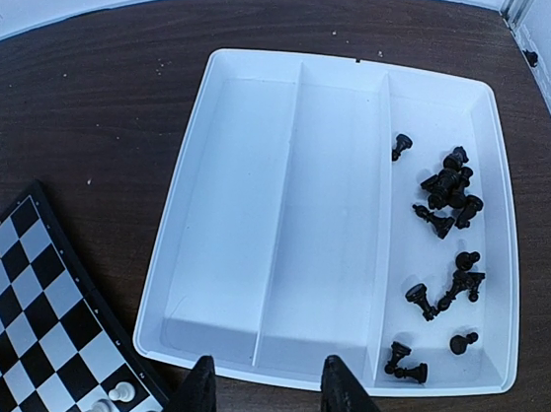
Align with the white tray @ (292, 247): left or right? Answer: right
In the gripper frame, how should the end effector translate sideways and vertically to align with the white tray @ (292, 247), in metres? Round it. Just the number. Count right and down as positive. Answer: 0.02, 0.06
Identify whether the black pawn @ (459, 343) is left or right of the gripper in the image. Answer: right
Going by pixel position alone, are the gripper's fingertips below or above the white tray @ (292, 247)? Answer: below
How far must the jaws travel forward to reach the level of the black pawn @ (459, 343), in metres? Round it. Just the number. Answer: 0.08
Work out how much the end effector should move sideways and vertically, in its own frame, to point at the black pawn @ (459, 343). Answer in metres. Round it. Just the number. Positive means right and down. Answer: 0.15, 0.10
